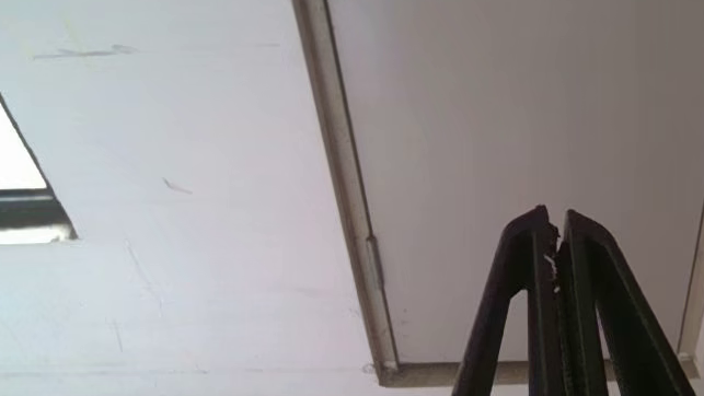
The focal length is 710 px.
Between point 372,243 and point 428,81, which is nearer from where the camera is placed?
point 428,81

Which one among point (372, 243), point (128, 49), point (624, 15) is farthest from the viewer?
point (372, 243)

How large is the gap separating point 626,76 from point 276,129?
471 millimetres

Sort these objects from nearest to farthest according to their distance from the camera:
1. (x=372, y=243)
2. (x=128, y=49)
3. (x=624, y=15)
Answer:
(x=624, y=15) → (x=128, y=49) → (x=372, y=243)

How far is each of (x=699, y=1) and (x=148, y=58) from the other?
689 mm

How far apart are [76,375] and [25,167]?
1.354 ft

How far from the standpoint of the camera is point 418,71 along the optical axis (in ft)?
3.113

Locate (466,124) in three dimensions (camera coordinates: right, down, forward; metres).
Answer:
(0.160, -0.102, 0.981)

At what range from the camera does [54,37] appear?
0.987m

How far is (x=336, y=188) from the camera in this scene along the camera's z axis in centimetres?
104.8

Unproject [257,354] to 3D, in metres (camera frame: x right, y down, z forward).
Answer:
(-0.160, 0.276, 1.283)

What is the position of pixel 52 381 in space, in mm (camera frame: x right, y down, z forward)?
(-544, 343, 1416)

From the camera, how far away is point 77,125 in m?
1.060

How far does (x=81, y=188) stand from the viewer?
112.5cm

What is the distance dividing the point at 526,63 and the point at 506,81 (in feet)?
0.115

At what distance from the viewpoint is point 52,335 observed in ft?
4.391

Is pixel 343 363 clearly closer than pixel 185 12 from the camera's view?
No

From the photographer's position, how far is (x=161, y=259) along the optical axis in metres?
1.185

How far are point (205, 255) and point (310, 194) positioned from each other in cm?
21.7

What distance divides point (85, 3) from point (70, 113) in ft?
0.541

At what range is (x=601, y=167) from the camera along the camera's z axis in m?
0.980

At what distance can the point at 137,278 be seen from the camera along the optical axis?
1218mm
